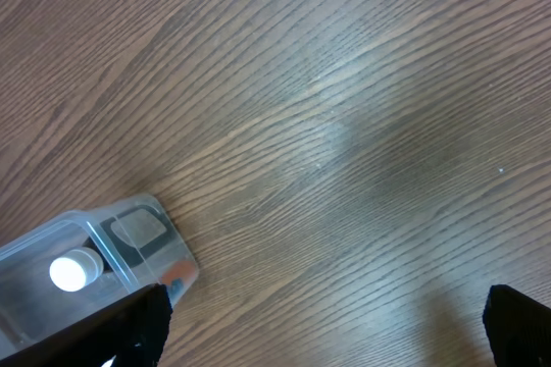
The approach-axis offset between the TCP and the container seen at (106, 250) is 14.4cm.
The lateral shift required before the jaws line up with the container is 17.5cm to the left.
